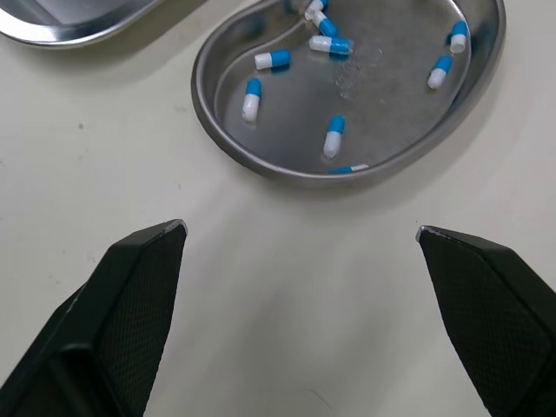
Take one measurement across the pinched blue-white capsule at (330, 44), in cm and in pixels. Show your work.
Real span ~ 2.4 cm
Endpoints: (309, 41), (352, 47)
Apparent span = sqrt((352 - 309)**2 + (47 - 41)**2) = 43 px
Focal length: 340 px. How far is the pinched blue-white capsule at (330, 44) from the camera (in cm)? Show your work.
Distance = focal length * real span / apparent span = 340 * 2.4 / 43 = 19.0 cm
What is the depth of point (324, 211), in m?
0.162
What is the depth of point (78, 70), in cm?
18.5
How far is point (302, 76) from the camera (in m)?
0.184
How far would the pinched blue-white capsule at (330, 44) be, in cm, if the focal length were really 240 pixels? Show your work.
Distance = focal length * real span / apparent span = 240 * 2.4 / 43 = 13.4 cm
